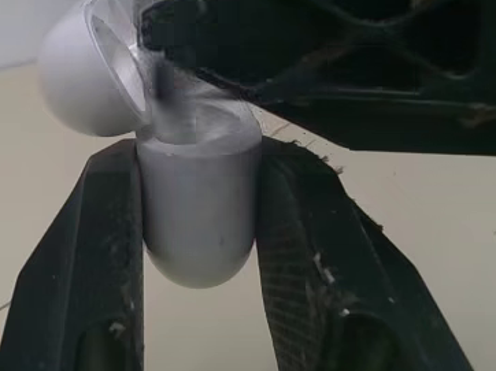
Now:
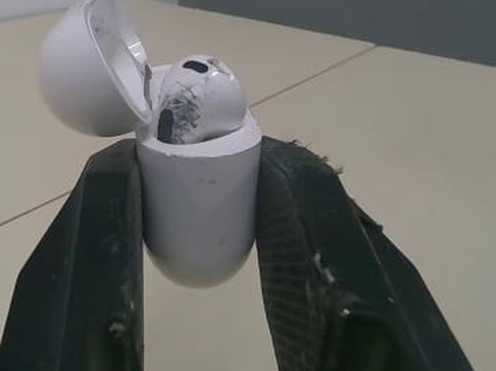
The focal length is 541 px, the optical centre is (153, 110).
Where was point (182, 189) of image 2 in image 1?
moved
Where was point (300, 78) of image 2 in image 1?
hidden
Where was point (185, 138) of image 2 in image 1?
moved
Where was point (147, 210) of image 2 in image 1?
on the gripper
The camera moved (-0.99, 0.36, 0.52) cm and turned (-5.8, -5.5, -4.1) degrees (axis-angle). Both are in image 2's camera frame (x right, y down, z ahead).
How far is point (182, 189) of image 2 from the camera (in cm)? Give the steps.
Match in image 1: it moved, so can't triangulate
Estimated depth ~ 7.9 cm
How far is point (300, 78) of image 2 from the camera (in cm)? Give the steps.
Match in image 1: hidden, so can't triangulate
Estimated depth ~ 53.2 cm
